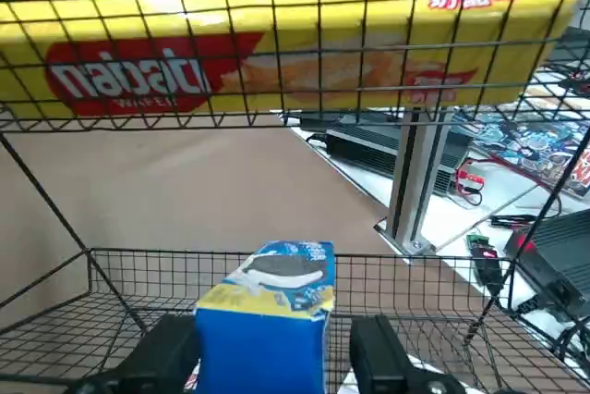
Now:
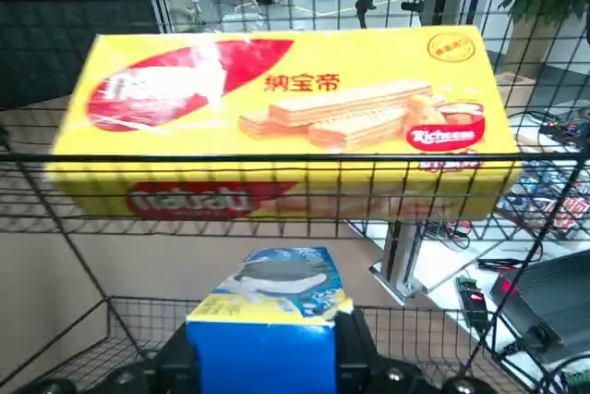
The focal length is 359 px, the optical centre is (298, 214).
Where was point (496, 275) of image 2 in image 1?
[510, 231]
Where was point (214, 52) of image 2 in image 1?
out of view
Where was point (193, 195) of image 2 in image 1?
[130, 67]
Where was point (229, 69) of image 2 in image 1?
out of view
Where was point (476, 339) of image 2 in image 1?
[489, 296]
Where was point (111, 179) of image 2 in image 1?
[16, 39]
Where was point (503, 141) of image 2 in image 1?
out of view
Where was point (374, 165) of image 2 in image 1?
out of view
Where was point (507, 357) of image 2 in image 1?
[522, 315]
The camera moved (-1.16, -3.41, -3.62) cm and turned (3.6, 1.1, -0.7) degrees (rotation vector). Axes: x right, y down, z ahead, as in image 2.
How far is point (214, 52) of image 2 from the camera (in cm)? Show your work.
Same point in image 1: out of view, so can't triangulate
Depth by eye ≈ 18.0 cm
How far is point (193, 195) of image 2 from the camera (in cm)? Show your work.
Same point in image 1: (130, 67)
Lens distortion: small
Without the rotation = (130, 67) rotated by (-3.6, -1.1, 0.7) degrees = (127, 89)
Parallax in y = 89 - 195 = -106 px
Pixels from centre = 89 - 214 = -125 px
Depth = (focal length × move down - pixels from centre × move ahead) / parallax = (359 × (-3.41) - (-125) × (-3.62)) / (-106) = (-1224.19 - 452.5) / (-106) = -1676.69 / (-106) = 15.8 cm
